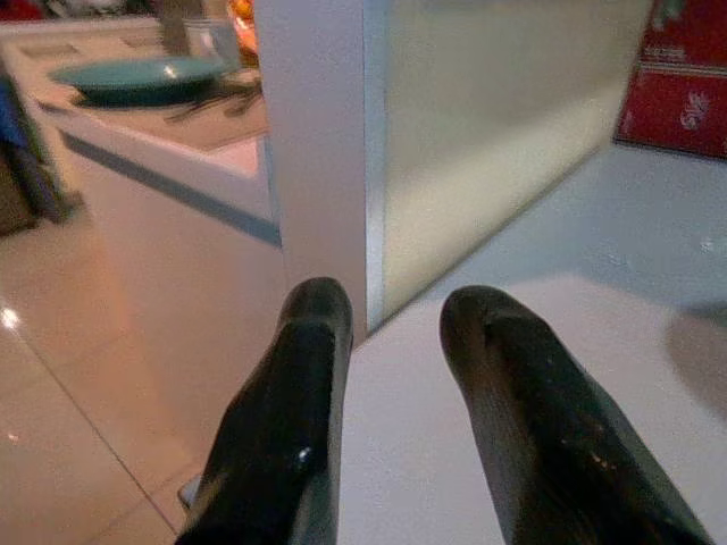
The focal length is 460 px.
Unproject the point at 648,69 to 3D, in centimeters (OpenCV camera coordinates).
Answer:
(40.3, -27.8, 64.0)

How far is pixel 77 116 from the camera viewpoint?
0.537 m

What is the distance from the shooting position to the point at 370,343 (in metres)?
0.299

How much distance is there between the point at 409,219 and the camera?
0.340 metres

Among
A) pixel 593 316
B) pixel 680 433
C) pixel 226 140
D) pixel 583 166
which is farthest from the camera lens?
pixel 583 166

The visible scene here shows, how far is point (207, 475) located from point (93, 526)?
3.492 feet

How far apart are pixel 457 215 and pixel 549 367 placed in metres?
0.344

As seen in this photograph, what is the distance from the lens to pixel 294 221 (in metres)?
0.319

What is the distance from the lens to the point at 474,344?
0.083 m

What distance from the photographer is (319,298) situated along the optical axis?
0.094 meters

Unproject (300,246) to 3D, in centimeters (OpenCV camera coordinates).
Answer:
(-4.3, -1.5, 32.7)

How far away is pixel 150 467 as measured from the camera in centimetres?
97.7

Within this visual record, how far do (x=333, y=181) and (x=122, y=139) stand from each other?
1.061 ft

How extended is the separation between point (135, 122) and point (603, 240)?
1.625ft

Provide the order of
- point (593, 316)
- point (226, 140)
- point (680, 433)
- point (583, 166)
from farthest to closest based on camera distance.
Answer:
point (583, 166)
point (226, 140)
point (593, 316)
point (680, 433)

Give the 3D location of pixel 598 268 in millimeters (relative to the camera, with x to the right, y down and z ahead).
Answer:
(199, 1, 383)

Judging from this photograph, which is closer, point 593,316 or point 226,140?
point 593,316

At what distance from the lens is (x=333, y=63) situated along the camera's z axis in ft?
0.781

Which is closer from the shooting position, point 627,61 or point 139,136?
point 139,136

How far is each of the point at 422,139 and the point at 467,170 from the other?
87 mm

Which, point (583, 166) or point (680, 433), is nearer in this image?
point (680, 433)

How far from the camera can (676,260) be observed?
1.290 feet
